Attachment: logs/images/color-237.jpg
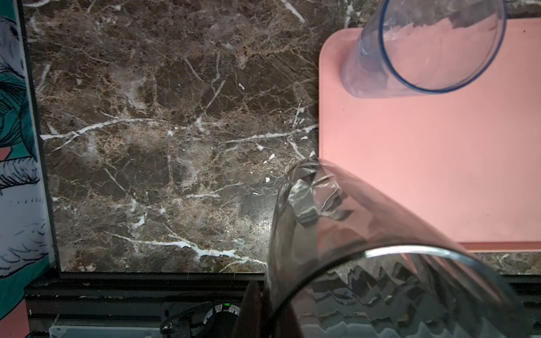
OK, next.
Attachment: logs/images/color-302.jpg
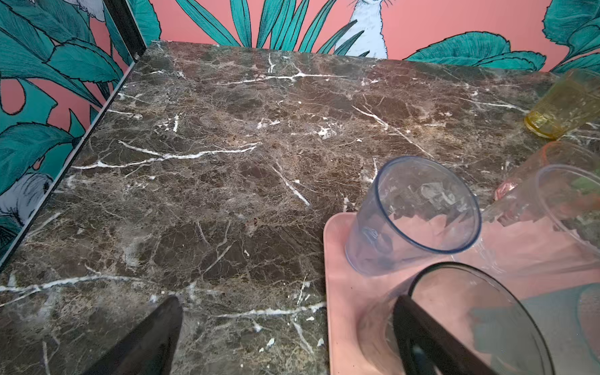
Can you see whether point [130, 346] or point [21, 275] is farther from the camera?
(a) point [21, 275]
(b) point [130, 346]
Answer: a
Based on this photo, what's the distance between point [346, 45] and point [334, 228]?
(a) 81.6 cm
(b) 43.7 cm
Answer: b
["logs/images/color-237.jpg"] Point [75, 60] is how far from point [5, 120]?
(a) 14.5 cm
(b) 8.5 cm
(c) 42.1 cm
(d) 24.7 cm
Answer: a
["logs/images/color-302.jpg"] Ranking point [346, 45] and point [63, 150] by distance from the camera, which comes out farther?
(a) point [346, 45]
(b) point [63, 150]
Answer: a
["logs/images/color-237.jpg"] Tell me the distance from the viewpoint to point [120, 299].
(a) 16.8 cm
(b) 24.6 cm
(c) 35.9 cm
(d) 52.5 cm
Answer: c
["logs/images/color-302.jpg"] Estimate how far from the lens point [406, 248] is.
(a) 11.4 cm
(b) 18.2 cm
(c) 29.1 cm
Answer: b
